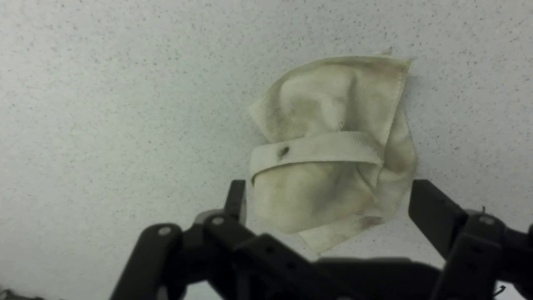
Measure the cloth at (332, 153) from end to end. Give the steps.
True size ≈ 16.0 cm
Endpoints: (251, 158), (414, 149)
Apparent size = √((414 − 251)² + (158 − 149)²) = 163 px
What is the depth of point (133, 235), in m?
0.377
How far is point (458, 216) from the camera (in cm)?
12.4
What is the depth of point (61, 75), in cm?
29.1
